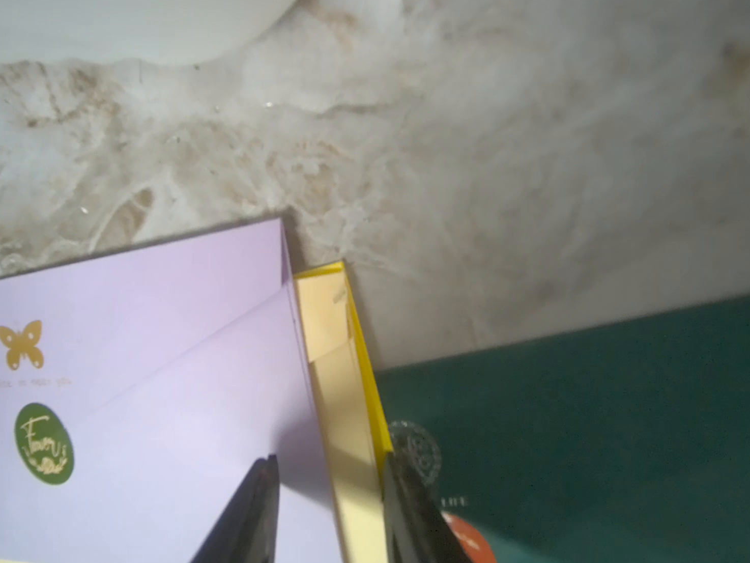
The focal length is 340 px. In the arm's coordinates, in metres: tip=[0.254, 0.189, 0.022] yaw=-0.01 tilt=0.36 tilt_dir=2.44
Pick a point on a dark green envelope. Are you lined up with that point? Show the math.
Dark green envelope: pixel (624, 448)
Going straight down, the gripper lands at: (332, 474)
Gap right in the image ≈ 0.069 m
Gap up in the image ≈ 0.017 m
Image right, in the arm's axes = (cos(yaw), sin(yaw)) = (cos(-0.01), sin(-0.01)) = (1.000, -0.010)
Image up, in the arm's axes = (-sin(yaw), cos(yaw)) = (0.010, 1.000)
Move = gap right · image right + gap up · image up = 0.069 · (1.000, -0.010) + 0.017 · (0.010, 1.000) = (0.069, 0.016) m
New position = tip + move = (0.254, 0.189) + (0.069, 0.016) = (0.323, 0.205) m
Distance to move = √(0.069² + 0.016²) = 0.071 m
Lined up (within 0.02 m)? 0.071 ≥ 0.02, so no
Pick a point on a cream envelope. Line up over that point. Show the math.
Cream envelope: pixel (349, 407)
Going straight down, the gripper lands at: (332, 474)
Gap right in the image ≈ 0.004 m
Gap up in the image ≈ 0.020 m
Image right, in the arm's axes = (cos(yaw), sin(yaw)) = (cos(-0.01), sin(-0.01)) = (1.000, -0.010)
Image up, in the arm's axes = (-sin(yaw), cos(yaw)) = (0.010, 1.000)
Move = gap right · image right + gap up · image up = 0.004 · (1.000, -0.010) + 0.020 · (0.010, 1.000) = (0.004, 0.020) m
New position = tip + move = (0.254, 0.189) + (0.004, 0.020) = (0.258, 0.209) m
Distance to move = √(0.004² + 0.020²) = 0.02040 m
Lined up before the move (within 0.02 m)? 0.02040 ≥ 0.02, so no
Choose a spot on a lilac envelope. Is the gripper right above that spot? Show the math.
Lilac envelope: pixel (163, 361)
Going straight down, the gripper lands at: (332, 474)
Gap right in the image ≈ -0.054 m
Gap up in the image ≈ 0.024 m
Image right, in the arm's axes = (cos(yaw), sin(yaw)) = (cos(-0.01), sin(-0.01)) = (1.000, -0.010)
Image up, in the arm's axes = (-sin(yaw), cos(yaw)) = (0.010, 1.000)
Move = gap right · image right + gap up · image up = -0.054 · (1.000, -0.010) + 0.024 · (0.010, 1.000) = (-0.054, 0.025) m
New position = tip + move = (0.254, 0.189) + (-0.054, 0.025) = (0.200, 0.214) m
Distance to move = √((-0.054)² + 0.025²) = 0.060 m
Lined up (within 0.02 m)? 0.060 ≥ 0.02, so no
